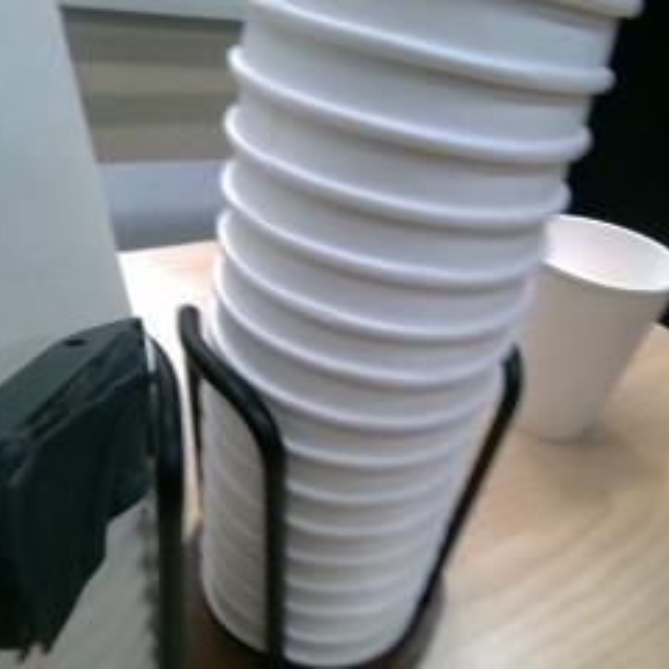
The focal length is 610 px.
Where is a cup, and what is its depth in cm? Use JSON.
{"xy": [606, 308], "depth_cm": 29.3}
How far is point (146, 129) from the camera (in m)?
1.52
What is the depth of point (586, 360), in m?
0.32
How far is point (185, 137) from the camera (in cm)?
158.4
